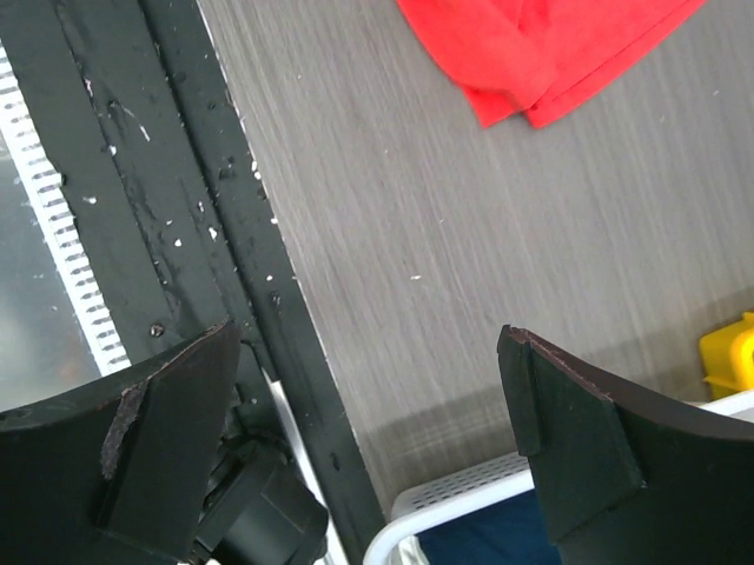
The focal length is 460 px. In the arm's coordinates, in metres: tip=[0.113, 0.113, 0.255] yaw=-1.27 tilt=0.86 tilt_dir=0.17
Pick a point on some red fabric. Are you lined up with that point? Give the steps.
Red fabric: at (535, 58)
Going straight down, the gripper lands at: (329, 295)
Gap right in the image ≈ 0.159 m
Gap up in the image ≈ 0.195 m
Image right, in the arm's axes = (cos(yaw), sin(yaw)) = (cos(-1.27), sin(-1.27)) = (0.296, -0.955)
Image up, in the arm's axes = (-sin(yaw), cos(yaw)) = (0.955, 0.296)
Move = gap right × image right + gap up × image up = 0.159 × (0.296, -0.955) + 0.195 × (0.955, 0.296) = (0.233, -0.094) m
New position = tip + move = (0.113, 0.113) + (0.233, -0.094) = (0.346, 0.019) m
Distance to move = √(0.233² + (-0.094)²) = 0.251 m
Lined up (within 0.02 m)? 0.251 ≥ 0.02, so no
